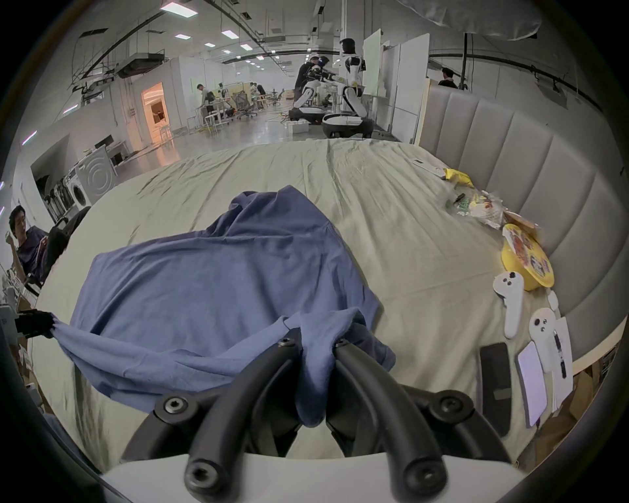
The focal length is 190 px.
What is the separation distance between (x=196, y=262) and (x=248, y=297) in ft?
0.408

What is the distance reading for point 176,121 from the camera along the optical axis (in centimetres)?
396.9

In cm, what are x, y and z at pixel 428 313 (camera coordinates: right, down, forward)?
(15.9, 8.6, 22.0)

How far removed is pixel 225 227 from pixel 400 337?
12.96 inches

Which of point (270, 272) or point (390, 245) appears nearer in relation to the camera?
point (270, 272)

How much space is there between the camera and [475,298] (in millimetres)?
227

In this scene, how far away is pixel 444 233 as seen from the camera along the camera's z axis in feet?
1.059

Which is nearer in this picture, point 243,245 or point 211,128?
point 243,245

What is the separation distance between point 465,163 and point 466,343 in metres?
0.643

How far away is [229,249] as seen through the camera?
0.964 feet

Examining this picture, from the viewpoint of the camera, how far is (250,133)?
303.6 cm

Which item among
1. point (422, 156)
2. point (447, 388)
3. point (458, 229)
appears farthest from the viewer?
point (422, 156)

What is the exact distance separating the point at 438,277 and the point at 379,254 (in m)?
0.107

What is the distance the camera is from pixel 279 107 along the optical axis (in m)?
4.658

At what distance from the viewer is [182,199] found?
1.372ft

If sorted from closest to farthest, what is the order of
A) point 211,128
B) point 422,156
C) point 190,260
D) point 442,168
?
point 190,260
point 442,168
point 422,156
point 211,128

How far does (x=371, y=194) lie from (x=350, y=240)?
17.1 centimetres

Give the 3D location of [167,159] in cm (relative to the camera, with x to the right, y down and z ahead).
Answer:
(-292.7, -182.7, 262.6)

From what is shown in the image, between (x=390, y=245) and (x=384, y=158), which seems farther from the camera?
(x=384, y=158)

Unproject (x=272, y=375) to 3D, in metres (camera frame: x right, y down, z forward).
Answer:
(-0.018, 0.051, 0.065)

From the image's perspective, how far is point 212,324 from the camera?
0.210m

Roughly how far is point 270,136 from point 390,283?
3.283m

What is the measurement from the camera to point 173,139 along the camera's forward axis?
383.2 centimetres
